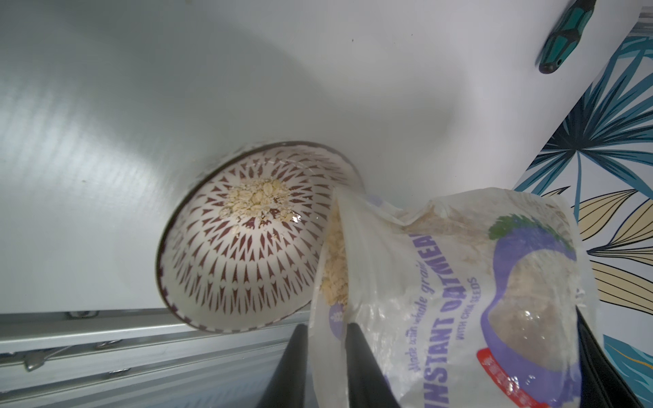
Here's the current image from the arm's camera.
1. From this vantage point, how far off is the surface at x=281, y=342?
The surface at x=281, y=342 sits about 27.9 centimetres away.
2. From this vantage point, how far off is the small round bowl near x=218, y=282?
The small round bowl near x=218, y=282 sits about 13.9 centimetres away.
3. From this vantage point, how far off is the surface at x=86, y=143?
The surface at x=86, y=143 sits about 10.3 centimetres away.
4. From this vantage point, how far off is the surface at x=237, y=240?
The surface at x=237, y=240 sits about 15.4 centimetres away.
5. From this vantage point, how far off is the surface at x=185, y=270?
The surface at x=185, y=270 sits about 11.4 centimetres away.
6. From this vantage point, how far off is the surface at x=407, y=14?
The surface at x=407, y=14 sits about 16.3 centimetres away.
